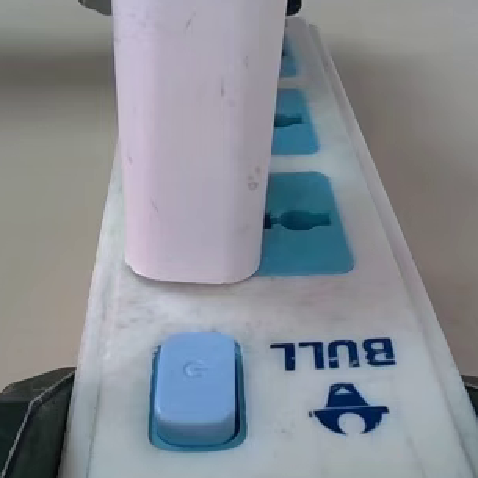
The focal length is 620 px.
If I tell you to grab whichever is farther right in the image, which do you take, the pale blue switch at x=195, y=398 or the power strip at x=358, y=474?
The power strip

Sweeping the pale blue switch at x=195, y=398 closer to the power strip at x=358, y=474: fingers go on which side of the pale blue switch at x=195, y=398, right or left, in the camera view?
Left

